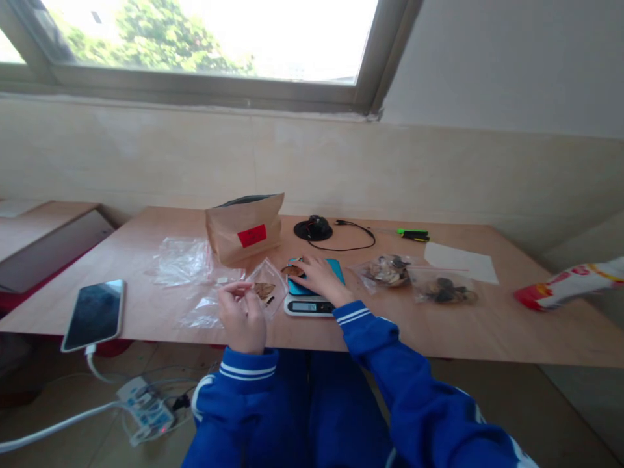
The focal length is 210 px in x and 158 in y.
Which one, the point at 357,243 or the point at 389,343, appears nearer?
the point at 389,343

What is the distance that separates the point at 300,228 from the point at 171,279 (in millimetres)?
389

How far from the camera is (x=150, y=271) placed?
0.462 meters

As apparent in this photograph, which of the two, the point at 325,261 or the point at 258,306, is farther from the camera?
the point at 325,261

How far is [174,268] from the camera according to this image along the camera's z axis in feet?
1.558

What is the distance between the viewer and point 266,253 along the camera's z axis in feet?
1.841

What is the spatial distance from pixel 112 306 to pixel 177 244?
0.211 m

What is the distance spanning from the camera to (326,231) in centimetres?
65.4

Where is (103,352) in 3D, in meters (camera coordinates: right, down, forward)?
(-0.822, 0.625, 0.747)

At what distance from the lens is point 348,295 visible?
36.5 centimetres

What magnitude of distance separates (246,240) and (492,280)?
62.2 cm

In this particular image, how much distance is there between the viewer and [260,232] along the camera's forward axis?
472 millimetres

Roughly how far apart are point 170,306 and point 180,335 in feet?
0.264

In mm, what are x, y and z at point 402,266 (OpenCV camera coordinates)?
(210, 102, 506)

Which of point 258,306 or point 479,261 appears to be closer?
point 258,306

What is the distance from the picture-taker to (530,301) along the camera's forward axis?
1.620 feet

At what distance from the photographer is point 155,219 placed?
2.122 ft

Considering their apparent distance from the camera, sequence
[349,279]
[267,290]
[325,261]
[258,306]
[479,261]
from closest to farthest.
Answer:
[258,306] → [267,290] → [325,261] → [349,279] → [479,261]

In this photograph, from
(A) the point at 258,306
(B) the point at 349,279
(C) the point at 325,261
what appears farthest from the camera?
(B) the point at 349,279

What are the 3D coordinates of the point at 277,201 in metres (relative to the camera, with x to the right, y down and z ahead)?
(-0.076, -0.095, 0.449)

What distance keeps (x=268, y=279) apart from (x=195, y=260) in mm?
232

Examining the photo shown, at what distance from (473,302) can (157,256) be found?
0.755 meters

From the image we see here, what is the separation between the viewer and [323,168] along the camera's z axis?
606 mm
